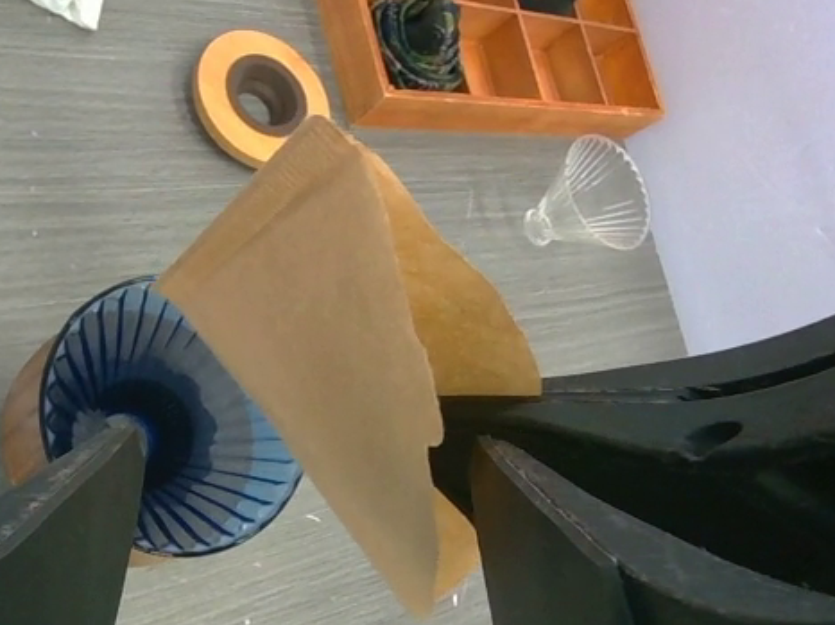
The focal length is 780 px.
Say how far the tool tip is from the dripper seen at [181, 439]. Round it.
17 cm

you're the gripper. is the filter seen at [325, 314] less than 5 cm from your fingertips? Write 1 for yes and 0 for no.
1

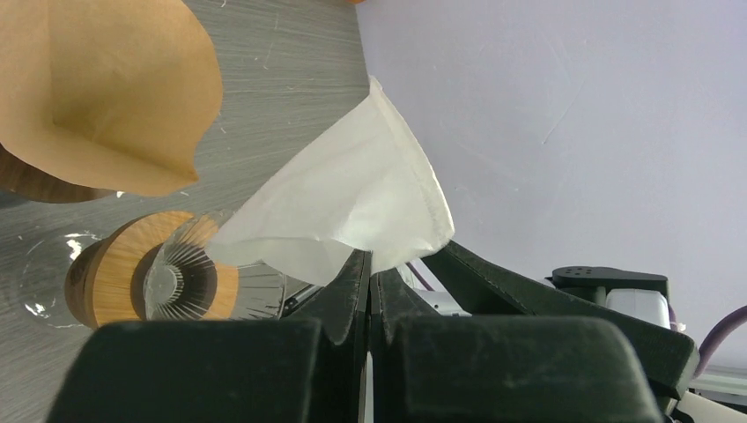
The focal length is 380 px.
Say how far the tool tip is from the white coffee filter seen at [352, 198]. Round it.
3 cm

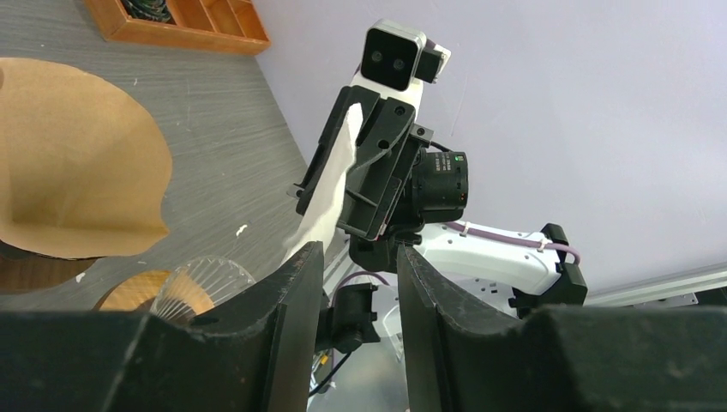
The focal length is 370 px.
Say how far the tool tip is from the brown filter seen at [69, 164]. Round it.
20 cm

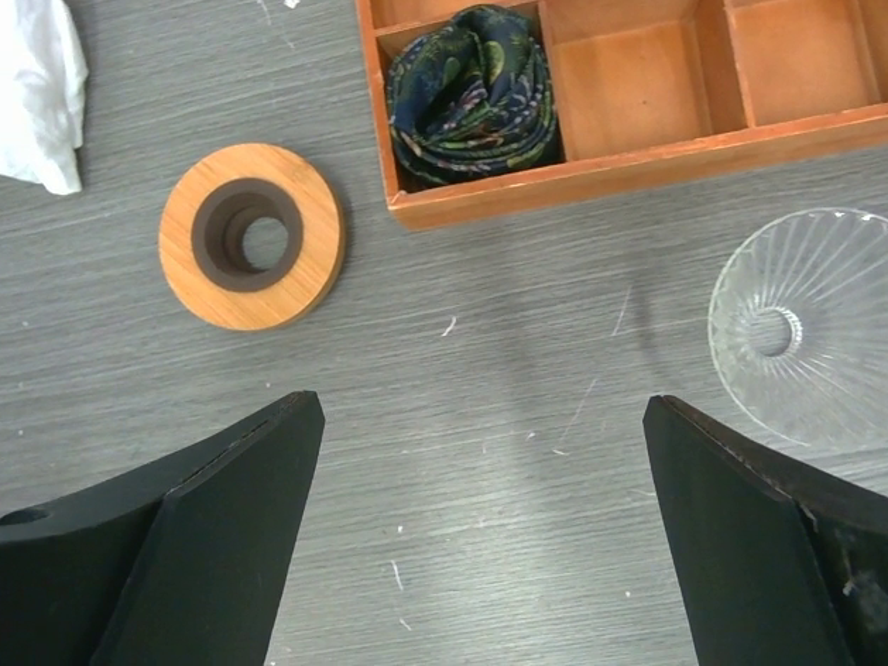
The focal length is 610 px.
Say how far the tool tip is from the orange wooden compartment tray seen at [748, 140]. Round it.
20 cm

